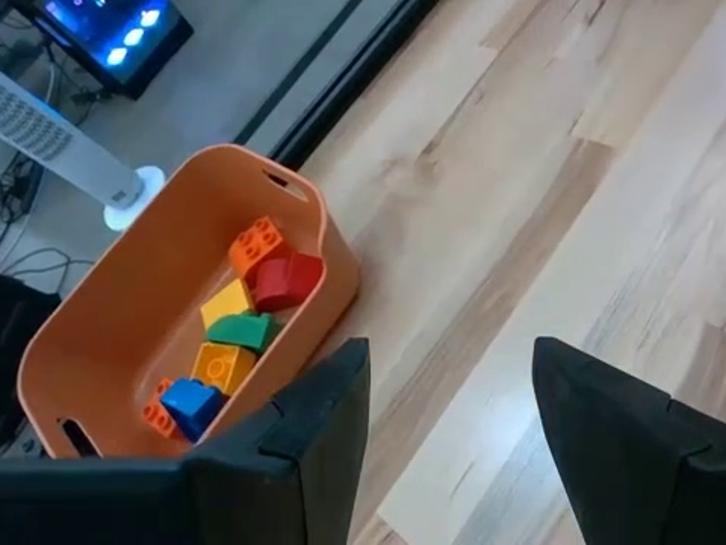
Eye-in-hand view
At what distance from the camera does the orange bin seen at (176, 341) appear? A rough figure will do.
It's 0.4 metres away.
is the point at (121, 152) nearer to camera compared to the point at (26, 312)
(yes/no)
No
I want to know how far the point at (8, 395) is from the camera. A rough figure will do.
Roughly 1.7 metres from the viewpoint.
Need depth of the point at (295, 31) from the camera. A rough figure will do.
Somewhere near 2.2 metres.
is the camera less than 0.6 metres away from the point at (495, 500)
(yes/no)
Yes
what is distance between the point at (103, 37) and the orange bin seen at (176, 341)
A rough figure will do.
They're about 2.5 metres apart.
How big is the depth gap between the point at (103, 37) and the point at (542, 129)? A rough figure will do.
Close to 2.0 metres.
